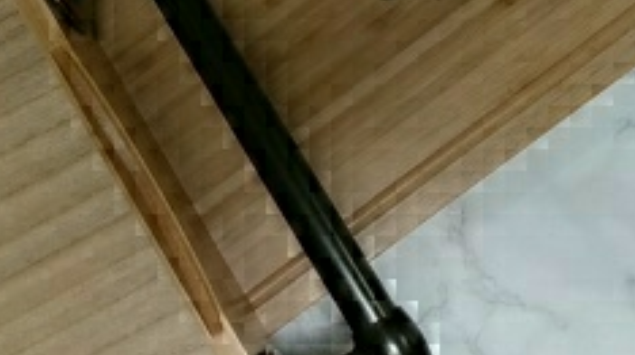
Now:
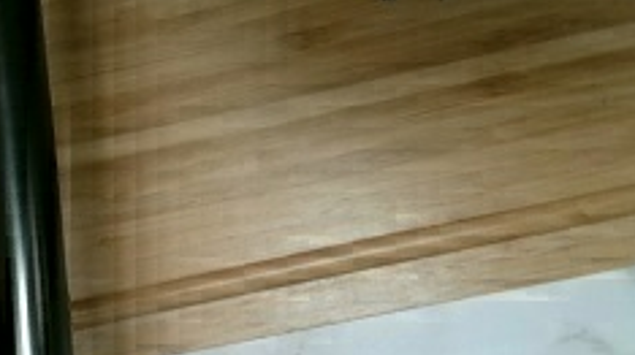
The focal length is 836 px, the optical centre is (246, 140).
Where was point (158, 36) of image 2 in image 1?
[292, 59]
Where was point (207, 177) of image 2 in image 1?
[361, 129]
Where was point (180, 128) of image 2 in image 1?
[331, 107]
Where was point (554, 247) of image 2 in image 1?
[588, 75]
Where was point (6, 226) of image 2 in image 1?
[286, 181]
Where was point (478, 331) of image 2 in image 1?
[567, 150]
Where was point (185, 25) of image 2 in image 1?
[305, 45]
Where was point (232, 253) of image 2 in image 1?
[398, 167]
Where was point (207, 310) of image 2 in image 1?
[399, 208]
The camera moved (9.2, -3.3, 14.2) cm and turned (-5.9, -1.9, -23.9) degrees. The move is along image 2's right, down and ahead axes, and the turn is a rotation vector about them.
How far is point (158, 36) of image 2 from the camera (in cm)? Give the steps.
Match in image 1: (292, 59)
Lens distortion: small
Without the rotation = (292, 59) rotated by (5.9, 1.9, 23.9) degrees = (367, 5)
Disparity in x = 367 - 158 = 209 px
Pixels from centre = 367 - 246 = 121 px
Depth = (focal length * move right - pixels from centre * move ahead) / disparity = (836 * 9.2 - 121 * 14.2) / 209 = (7691.2 - 1718.2) / 209 = 5973 / 209 = 28.6 cm
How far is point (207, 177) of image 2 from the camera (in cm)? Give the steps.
Match in image 1: (361, 129)
Lens distortion: small
Without the rotation = (361, 129) rotated by (5.9, 1.9, 23.9) degrees = (401, 99)
Disparity in x = 401 - 207 = 194 px
Pixels from centre = 401 - 246 = 155 px
Depth = (focal length * move right - pixels from centre * move ahead) / disparity = (836 * 9.2 - 155 * 14.2) / 194 = (7691.2 - 2201) / 194 = 5490.2 / 194 = 28.3 cm
